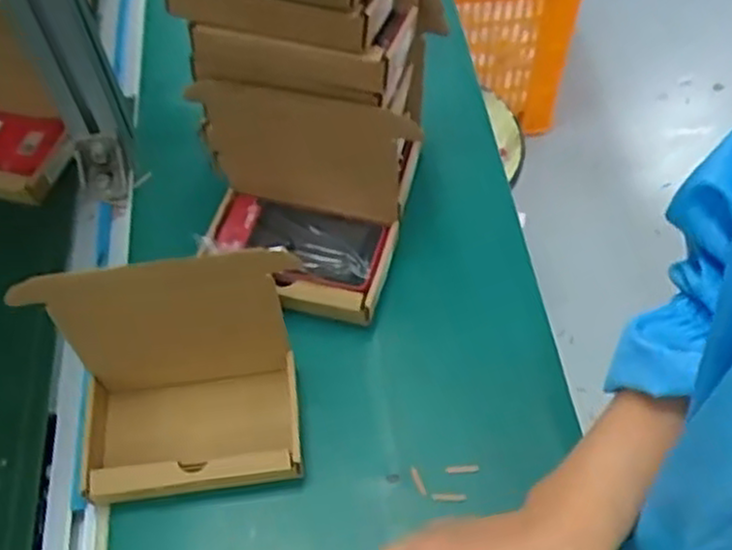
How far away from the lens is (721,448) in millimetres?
274

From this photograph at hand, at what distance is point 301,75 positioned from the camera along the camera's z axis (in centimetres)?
48.7

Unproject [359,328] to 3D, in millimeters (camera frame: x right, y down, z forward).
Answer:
(-4, 38, 541)

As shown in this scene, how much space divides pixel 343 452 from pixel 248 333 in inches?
3.84

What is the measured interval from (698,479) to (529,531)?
0.361ft

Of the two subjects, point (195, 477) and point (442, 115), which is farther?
point (442, 115)

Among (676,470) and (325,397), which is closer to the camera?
(676,470)

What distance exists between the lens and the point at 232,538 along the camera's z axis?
0.46m

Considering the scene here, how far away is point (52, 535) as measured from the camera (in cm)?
46.9

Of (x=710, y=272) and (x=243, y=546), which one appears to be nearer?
(x=710, y=272)

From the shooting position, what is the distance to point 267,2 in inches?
18.09

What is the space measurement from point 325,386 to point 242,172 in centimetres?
17.5

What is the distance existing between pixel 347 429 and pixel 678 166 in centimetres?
181.2

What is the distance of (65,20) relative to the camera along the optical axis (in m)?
0.50

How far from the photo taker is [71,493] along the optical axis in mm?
478

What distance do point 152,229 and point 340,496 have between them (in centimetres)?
31.7

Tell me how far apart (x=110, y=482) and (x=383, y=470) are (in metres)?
0.17

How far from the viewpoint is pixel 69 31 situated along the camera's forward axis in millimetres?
513

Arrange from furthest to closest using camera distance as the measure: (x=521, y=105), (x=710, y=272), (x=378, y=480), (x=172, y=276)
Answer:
(x=521, y=105) > (x=378, y=480) > (x=172, y=276) > (x=710, y=272)

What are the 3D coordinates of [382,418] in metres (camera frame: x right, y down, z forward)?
(0.011, 0.095, 0.505)

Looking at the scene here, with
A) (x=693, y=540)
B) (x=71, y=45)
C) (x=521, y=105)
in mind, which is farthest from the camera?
(x=521, y=105)

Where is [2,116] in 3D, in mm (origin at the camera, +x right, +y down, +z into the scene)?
(-319, -139, 668)

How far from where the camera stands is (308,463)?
48.3 cm
